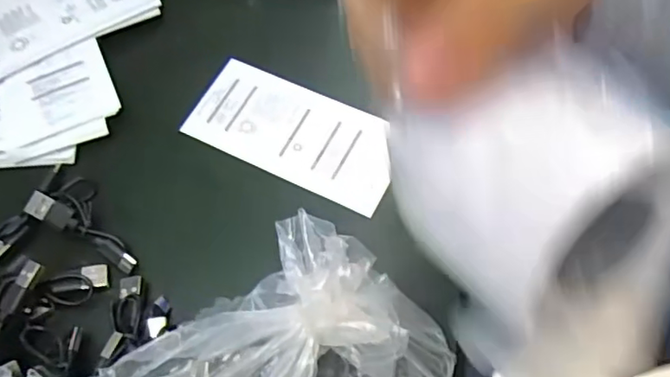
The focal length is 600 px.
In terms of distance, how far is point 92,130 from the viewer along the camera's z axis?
1.086 ft

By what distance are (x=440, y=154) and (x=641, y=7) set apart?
0.14 metres

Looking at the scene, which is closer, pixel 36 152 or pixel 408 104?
pixel 408 104

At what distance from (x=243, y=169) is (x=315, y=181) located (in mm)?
41

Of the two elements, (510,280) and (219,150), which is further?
(219,150)

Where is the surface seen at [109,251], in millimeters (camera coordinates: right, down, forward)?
(-113, 31, 299)

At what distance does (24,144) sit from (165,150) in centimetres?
7.6

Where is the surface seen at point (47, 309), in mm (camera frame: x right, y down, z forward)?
(-142, 59, 294)

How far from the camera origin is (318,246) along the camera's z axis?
0.23 meters

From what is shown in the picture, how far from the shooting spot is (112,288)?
0.30m

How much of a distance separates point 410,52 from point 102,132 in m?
0.24

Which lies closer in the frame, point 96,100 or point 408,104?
point 408,104

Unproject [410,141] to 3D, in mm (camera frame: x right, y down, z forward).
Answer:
(20, -12, 155)

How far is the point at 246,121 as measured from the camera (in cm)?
33.6

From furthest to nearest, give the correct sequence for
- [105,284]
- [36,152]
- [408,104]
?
[36,152] > [105,284] > [408,104]

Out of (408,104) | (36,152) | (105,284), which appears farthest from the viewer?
(36,152)

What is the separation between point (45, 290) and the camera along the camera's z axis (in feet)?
0.97

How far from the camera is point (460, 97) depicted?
148 millimetres

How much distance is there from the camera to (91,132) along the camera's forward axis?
33.1 centimetres

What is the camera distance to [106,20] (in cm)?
36.0

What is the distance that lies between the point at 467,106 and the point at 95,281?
22.3 cm

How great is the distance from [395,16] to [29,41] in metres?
0.29

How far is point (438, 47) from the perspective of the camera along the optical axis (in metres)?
0.14
